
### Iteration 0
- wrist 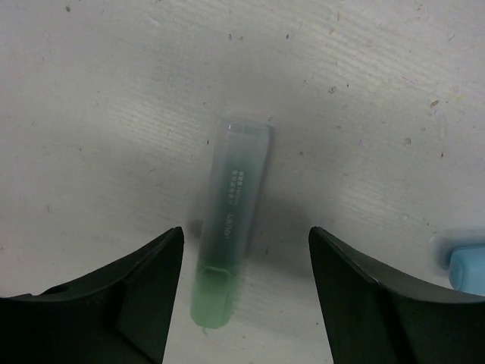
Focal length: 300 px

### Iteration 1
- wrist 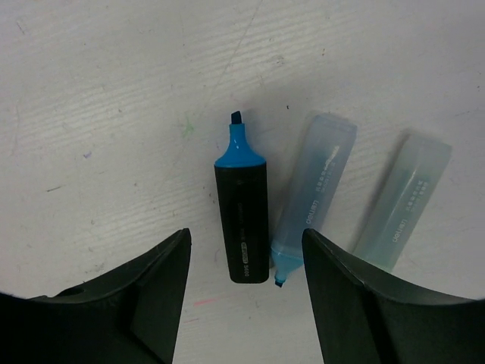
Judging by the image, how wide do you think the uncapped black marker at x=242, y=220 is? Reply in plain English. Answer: I'd say 0.026 meters.
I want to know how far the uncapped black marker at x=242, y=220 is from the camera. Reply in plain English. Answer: Around 0.161 meters.
